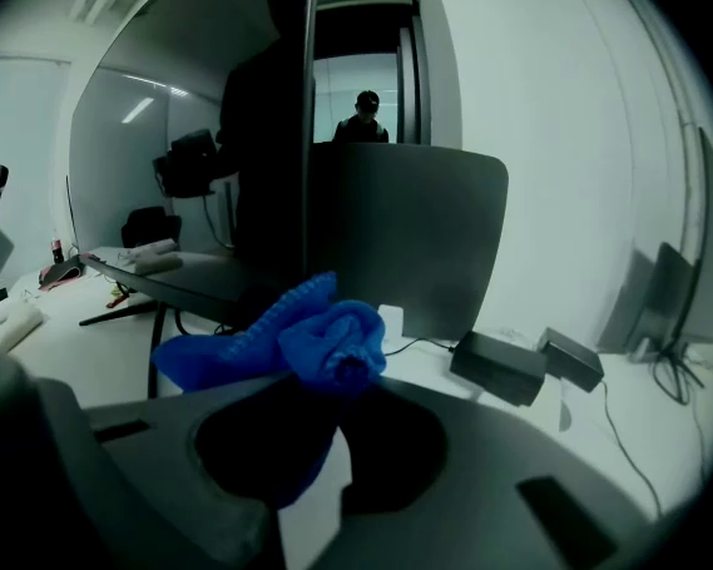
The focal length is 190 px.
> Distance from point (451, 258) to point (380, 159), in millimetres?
Roughly 145 mm
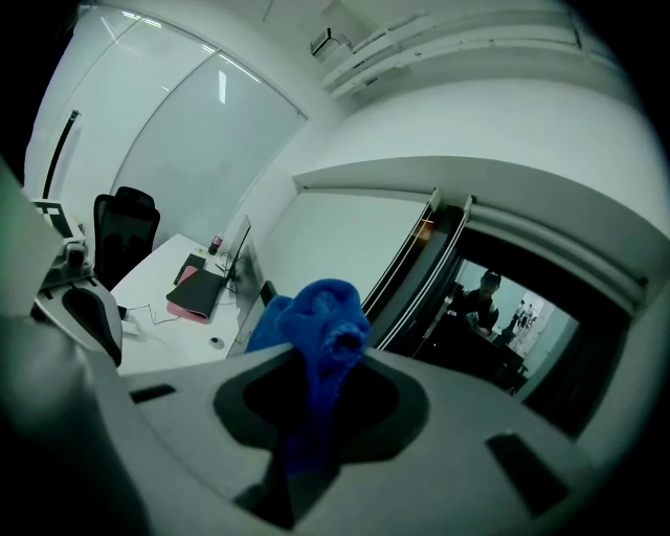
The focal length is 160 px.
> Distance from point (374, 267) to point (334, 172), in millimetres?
Roughly 689 mm
